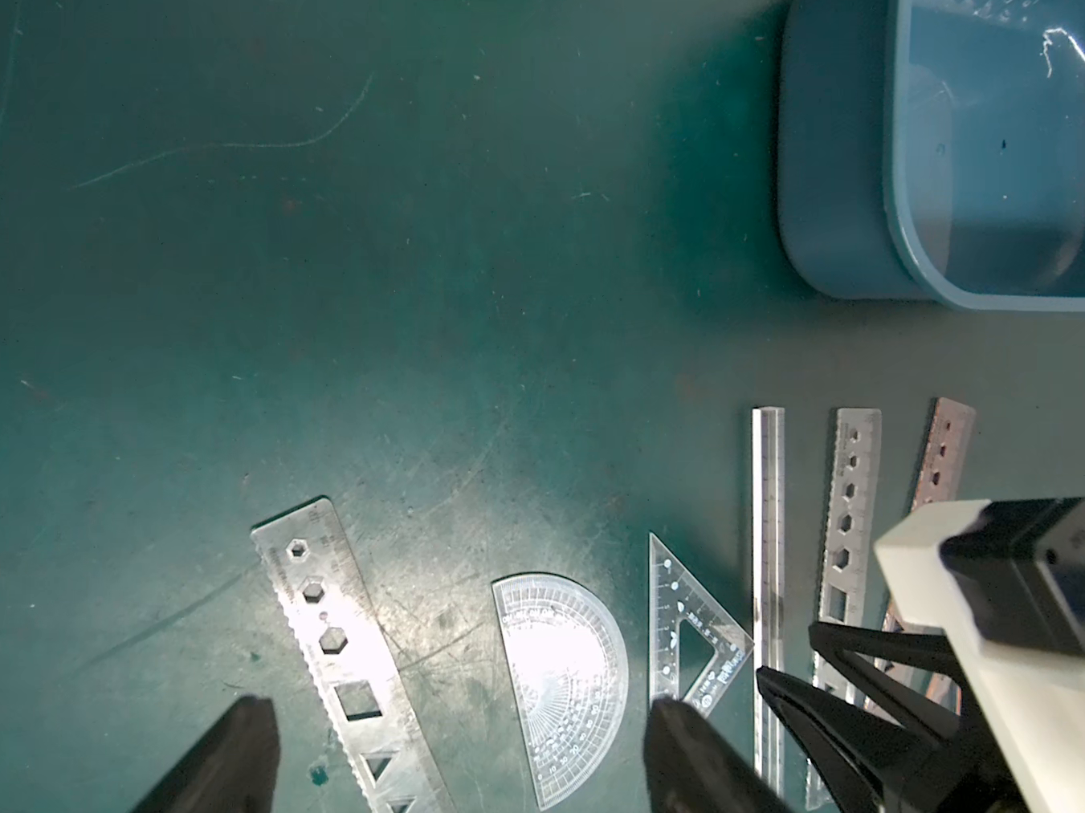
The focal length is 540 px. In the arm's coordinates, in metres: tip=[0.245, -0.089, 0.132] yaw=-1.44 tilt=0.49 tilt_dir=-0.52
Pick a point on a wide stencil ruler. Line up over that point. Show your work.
Wide stencil ruler: at (303, 544)
Going straight down, the gripper lands at: (368, 539)
Error right in the image ≈ -0.025 m
Error up in the image ≈ 0.000 m
Image right, in the arm's axes = (cos(yaw), sin(yaw)) = (cos(-1.44), sin(-1.44)) = (0.130, -0.991)
Image up, in the arm's axes = (-sin(yaw), cos(yaw)) = (0.991, 0.130)
Move = error right * image right + error up * image up = -0.025 * (0.130, -0.991) + 0.000 * (0.991, 0.130) = (-0.003, 0.025) m
Goal = tip + move = (0.245, -0.089) + (-0.003, 0.025) = (0.242, -0.064) m
Length of the move = sqrt((-0.003)^2 + 0.025^2) = 0.025 m
Lined up before the move (within 0.02 m)? 0.025 >= 0.02, so no
